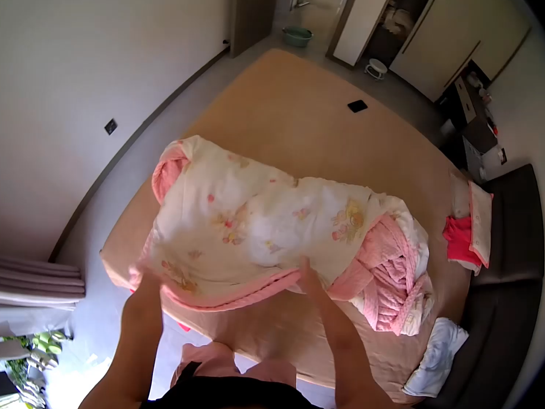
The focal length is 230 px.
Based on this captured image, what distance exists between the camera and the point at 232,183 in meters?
0.848

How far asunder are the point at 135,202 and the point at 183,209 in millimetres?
292

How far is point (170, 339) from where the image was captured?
1.147 meters

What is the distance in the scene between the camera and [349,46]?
193.3cm

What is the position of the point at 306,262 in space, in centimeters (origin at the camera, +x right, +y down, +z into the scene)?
(11.0, 18.1, 68.7)

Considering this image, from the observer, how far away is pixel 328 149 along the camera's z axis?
1129 millimetres

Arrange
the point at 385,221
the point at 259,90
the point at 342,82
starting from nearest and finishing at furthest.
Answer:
the point at 385,221 < the point at 259,90 < the point at 342,82

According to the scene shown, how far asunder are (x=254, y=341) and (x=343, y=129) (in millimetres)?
1143

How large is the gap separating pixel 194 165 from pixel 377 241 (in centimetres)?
83.8

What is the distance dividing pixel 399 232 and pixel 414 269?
204mm

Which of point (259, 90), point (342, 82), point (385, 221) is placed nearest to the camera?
point (385, 221)

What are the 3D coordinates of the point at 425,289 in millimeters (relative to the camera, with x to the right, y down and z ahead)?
(804, 435, 904)

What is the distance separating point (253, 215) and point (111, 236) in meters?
0.658

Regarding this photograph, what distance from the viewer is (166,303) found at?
0.763m

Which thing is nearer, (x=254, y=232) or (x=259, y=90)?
(x=254, y=232)

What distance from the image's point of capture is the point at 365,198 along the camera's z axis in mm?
923

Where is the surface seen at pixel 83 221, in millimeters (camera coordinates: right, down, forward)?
(-1339, 138, 1181)

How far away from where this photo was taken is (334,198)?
0.918 m

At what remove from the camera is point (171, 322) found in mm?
1165

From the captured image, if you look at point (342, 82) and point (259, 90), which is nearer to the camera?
point (259, 90)

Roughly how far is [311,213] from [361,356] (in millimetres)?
584

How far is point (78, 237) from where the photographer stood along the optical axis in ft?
3.780
